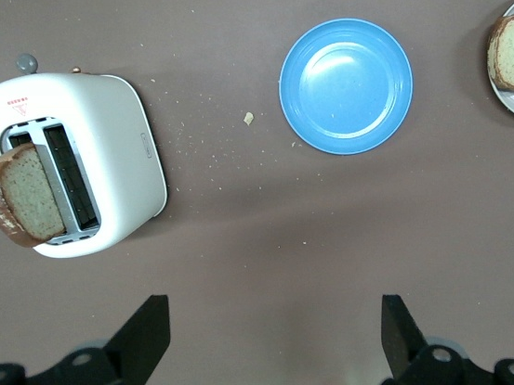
The gap between the jaw tips and the toaster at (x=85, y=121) is about 0.360m.
Centering the tool tip on the blue plate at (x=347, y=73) calls for a sideways translation of 0.081m right.
The forward offset of the blue plate from the gripper's fingertips along the gripper's axis is 0.398m.
